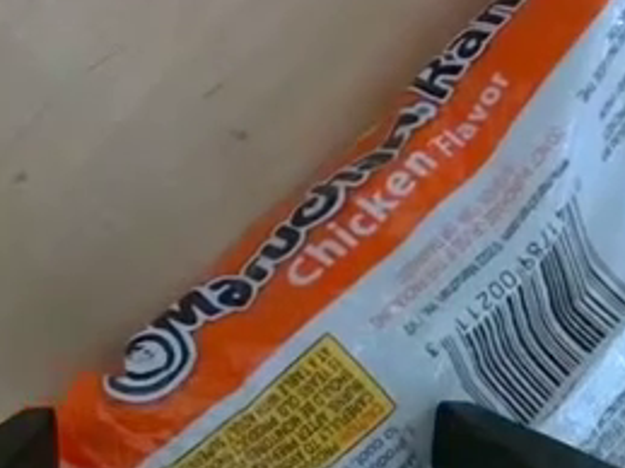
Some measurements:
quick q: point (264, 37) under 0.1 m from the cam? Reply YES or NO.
NO.
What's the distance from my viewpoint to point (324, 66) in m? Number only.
0.14
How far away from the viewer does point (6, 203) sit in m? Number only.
0.11
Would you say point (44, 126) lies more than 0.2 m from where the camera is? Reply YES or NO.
NO.
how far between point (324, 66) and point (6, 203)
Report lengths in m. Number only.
0.06
